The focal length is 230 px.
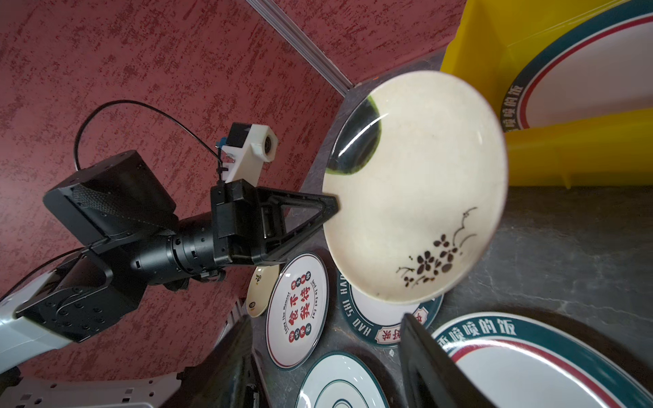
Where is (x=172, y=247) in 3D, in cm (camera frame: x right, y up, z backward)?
(-14.0, -4.1, -21.3)

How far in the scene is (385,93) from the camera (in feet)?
0.582

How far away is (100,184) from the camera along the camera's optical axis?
0.579ft

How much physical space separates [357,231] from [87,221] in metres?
0.225

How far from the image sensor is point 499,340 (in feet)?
0.688

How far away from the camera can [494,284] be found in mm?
239

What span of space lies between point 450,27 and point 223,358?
0.597 metres

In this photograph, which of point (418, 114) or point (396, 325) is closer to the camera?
point (418, 114)

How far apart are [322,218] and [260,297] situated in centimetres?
47.3

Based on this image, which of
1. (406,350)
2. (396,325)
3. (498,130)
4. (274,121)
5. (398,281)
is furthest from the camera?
(274,121)

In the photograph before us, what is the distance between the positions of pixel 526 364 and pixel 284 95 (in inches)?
28.33

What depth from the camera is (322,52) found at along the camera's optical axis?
70.0 centimetres

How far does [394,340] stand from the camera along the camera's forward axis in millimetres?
88

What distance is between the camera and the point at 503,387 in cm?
19.9

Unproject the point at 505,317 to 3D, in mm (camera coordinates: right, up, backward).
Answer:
(166, -99, -206)

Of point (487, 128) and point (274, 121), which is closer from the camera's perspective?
point (487, 128)

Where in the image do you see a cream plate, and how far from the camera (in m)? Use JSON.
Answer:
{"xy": [417, 184], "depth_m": 0.159}

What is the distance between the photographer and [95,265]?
0.706 ft
